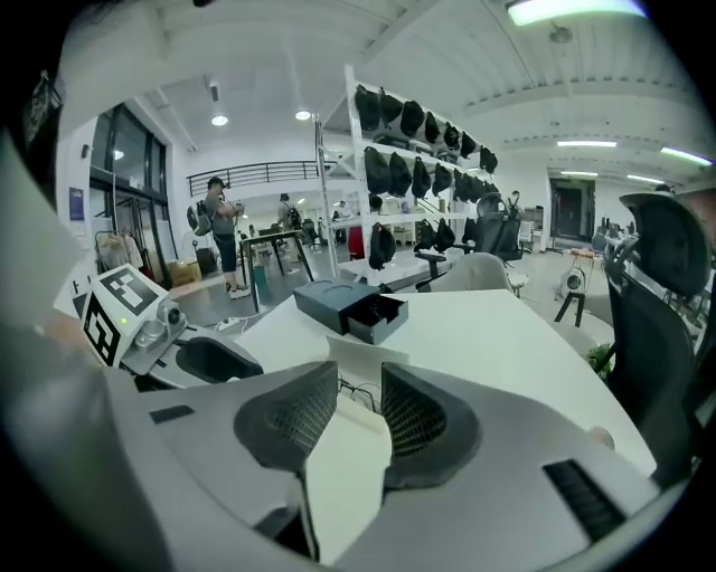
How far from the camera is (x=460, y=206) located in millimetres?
1445

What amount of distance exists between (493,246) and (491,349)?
1.10 metres

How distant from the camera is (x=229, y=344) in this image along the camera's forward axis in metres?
0.18

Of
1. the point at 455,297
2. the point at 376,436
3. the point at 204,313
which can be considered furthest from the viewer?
the point at 204,313

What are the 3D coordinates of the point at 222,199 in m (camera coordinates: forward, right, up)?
(1.678, -1.759, 1.021)

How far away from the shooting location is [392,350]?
24.8 centimetres

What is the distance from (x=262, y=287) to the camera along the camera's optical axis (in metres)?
2.29

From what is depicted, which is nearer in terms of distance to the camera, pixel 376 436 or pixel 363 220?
pixel 376 436

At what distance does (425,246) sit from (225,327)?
1.82m

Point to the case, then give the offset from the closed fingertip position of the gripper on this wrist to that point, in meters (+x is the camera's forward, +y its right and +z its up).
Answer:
(360, 358), offset (0.166, 0.007, -0.080)

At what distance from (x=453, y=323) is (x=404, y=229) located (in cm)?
450.8

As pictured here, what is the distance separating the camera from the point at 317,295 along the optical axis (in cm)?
46.2

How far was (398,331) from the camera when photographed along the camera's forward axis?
378 millimetres

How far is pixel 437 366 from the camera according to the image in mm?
268

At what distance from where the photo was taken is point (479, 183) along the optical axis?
135.3cm

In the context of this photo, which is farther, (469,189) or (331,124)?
(469,189)

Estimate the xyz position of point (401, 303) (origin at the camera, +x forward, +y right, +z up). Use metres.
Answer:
(0.401, 0.098, -0.057)

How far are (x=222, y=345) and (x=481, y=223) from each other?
46.80 inches
